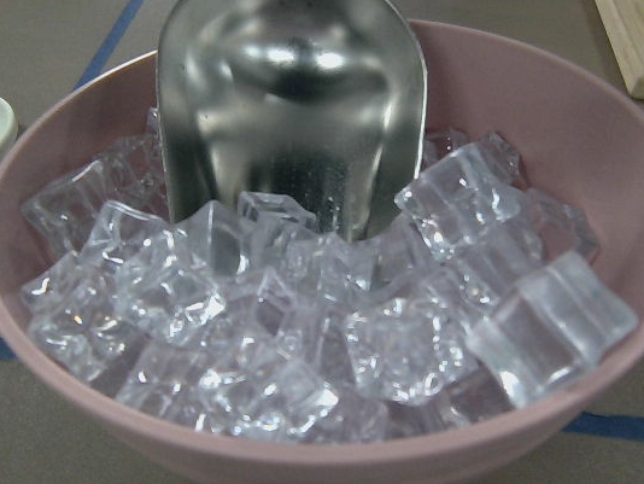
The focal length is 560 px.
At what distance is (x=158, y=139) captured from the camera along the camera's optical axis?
20.7 centimetres

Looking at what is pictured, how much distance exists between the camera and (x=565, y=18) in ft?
1.316

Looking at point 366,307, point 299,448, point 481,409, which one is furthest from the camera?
point 366,307

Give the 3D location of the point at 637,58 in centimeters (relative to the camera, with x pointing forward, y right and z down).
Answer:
(34.9, 20.0, -11.7)

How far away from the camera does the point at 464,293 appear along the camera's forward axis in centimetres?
16.7

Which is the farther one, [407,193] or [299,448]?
[407,193]

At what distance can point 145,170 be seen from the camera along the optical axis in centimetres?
20.4

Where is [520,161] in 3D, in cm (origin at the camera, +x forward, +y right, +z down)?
(22.7, 8.1, -3.3)

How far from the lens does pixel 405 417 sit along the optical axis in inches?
5.57

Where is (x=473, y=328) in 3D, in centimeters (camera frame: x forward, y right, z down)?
(14.8, 4.0, 2.3)

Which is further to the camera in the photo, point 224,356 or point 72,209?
point 72,209

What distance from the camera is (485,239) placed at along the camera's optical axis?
0.607ft

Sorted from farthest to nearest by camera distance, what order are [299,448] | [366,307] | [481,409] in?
[366,307]
[481,409]
[299,448]

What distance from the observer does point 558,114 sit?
20.9cm

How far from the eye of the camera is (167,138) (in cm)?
20.1

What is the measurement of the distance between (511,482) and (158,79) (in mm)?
196

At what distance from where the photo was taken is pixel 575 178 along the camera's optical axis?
21.0 cm

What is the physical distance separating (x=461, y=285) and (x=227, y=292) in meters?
0.071

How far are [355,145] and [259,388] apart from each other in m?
0.099

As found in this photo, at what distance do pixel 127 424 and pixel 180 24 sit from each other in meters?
0.143

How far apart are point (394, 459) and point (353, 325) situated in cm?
5.4

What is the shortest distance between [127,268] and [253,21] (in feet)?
0.325

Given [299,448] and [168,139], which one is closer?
[299,448]
